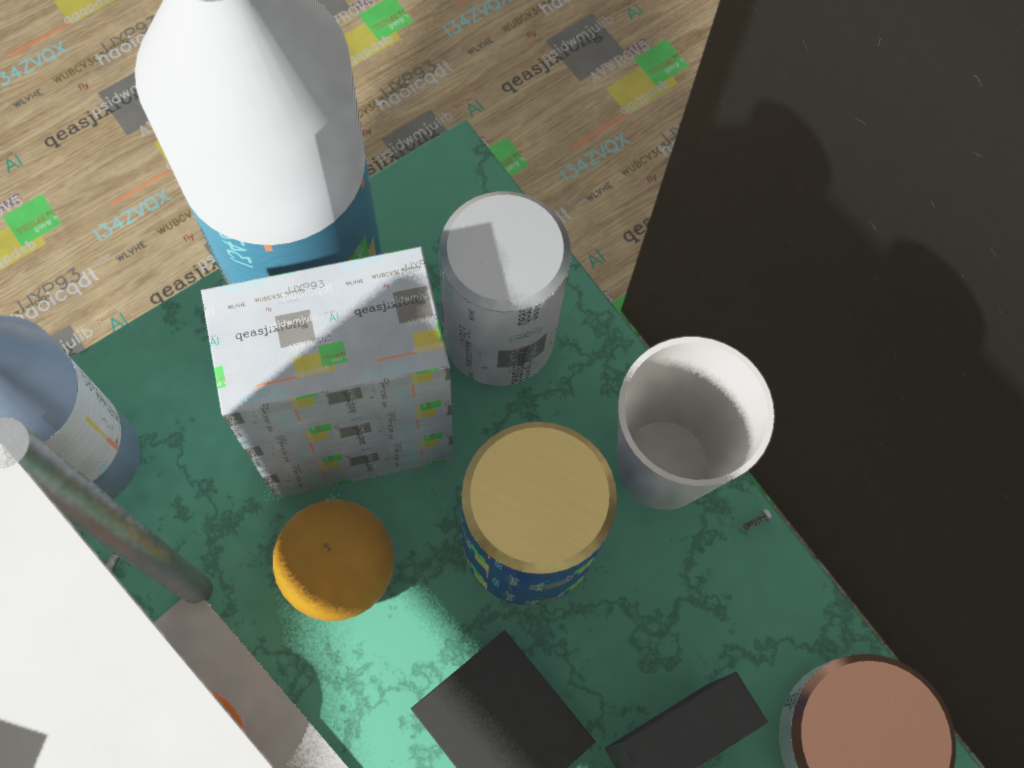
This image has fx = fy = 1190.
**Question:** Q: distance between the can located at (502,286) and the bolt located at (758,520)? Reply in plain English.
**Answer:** Close to 0.209 meters.

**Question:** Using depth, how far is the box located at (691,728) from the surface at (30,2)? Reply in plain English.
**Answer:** Somewhere around 1.378 meters.

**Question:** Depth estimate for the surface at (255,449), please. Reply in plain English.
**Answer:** 0.577 meters from the camera.

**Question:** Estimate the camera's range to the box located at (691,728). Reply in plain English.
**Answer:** Its depth is about 0.564 meters.

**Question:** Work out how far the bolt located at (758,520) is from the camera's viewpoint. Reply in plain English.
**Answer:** Roughly 0.670 meters from the viewpoint.

